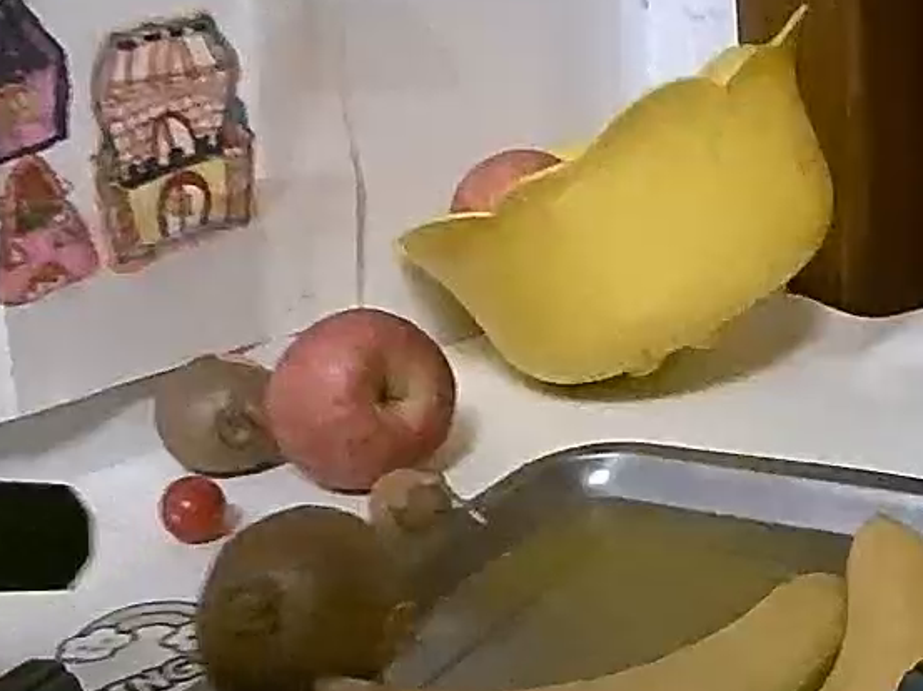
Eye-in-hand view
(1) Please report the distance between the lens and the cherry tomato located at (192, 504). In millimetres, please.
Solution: 448 millimetres
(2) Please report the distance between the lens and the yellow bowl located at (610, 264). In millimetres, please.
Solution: 497 millimetres
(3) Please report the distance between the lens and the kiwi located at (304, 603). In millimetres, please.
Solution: 297 millimetres
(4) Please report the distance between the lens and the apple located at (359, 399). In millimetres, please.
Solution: 463 millimetres
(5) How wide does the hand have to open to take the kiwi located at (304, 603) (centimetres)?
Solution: 5.5 centimetres
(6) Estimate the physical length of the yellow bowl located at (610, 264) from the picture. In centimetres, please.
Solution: 16.5 centimetres
